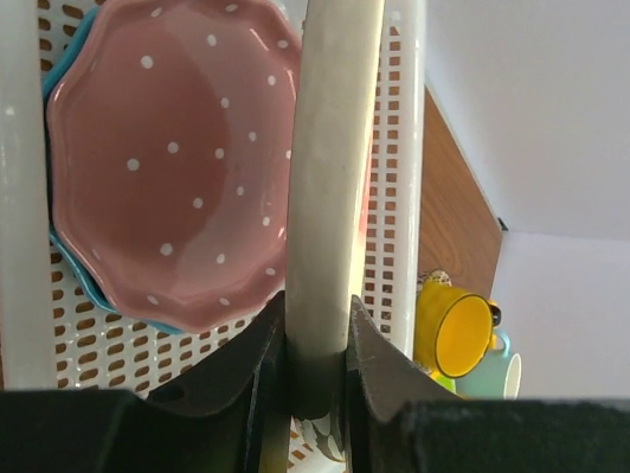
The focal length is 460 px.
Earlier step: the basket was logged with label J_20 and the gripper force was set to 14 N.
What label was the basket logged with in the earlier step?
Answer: J_20
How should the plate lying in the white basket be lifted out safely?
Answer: Grip it firmly by the rim and lift it slowly so it doesn't slip or chip.
How far is the white plastic bin at [17, 177] from where the picture was taken? Answer in a sentence.
Answer: In camera coordinates, the white plastic bin at [17, 177] has a depth of 135 mm.
Using depth, how far is the spot at [335, 141] from the blue plate at [76, 264]? Answer in a sentence.
Answer: A string stretched from the spot at [335, 141] to the blue plate at [76, 264] would measure 175 mm.
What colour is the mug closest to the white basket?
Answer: Yellow
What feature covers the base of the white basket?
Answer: Rows of small holes
Determine whether the blue plate at [76, 264] or the point at [226, 172] is closer to the camera. Answer in a sentence.
Answer: Checking the blue plate at [76, 264] against the point at [226, 172], the one with less depth is the blue plate at [76, 264].
